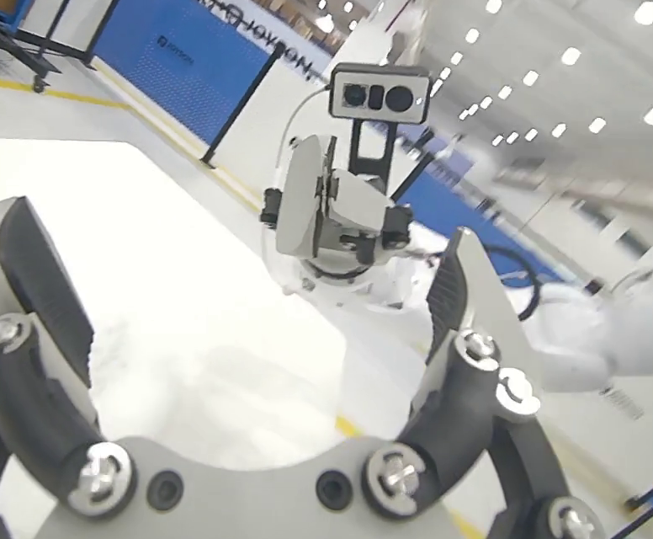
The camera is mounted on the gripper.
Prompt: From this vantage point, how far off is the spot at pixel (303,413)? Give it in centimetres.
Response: 54.4 centimetres.

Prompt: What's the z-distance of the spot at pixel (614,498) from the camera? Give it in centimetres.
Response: 383.1 centimetres.

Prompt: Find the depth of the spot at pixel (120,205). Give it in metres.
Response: 0.563 metres.

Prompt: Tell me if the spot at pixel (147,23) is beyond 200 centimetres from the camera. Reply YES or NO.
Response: YES.

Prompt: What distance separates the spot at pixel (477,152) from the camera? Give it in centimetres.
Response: 704.6 centimetres.

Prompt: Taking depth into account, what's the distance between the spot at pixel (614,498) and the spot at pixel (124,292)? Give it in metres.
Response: 4.694 metres.

